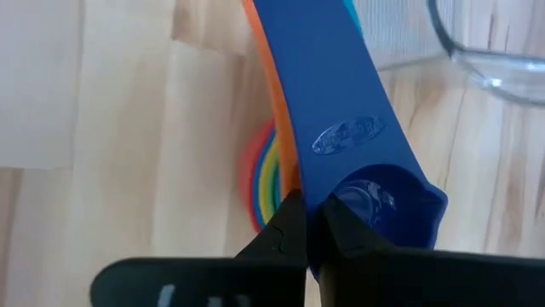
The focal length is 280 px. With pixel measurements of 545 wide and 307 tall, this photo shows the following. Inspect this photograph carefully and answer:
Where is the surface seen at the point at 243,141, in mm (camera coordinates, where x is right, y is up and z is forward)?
(-20, 8, 176)

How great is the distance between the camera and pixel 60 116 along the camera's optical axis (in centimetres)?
14.4

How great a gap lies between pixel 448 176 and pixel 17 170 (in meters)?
0.293

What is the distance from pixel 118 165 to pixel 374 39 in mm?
190

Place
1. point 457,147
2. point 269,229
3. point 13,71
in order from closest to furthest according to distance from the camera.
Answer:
1. point 269,229
2. point 13,71
3. point 457,147

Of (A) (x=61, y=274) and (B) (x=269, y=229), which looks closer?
(B) (x=269, y=229)

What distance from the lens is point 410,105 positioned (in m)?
0.214

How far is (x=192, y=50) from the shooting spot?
0.534 feet

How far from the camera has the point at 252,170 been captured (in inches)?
6.89

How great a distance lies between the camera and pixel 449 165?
231 mm

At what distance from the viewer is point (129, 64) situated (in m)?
0.153

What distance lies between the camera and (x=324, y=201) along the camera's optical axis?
3.58 inches

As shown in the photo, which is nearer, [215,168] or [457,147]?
[215,168]

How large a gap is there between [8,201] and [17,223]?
12mm

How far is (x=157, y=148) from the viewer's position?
0.160 meters

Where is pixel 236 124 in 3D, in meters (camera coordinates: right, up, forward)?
(-0.024, 0.019, 0.173)

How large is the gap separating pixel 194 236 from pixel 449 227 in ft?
0.689

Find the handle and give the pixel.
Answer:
(315, 78)

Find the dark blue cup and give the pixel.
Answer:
(341, 112)
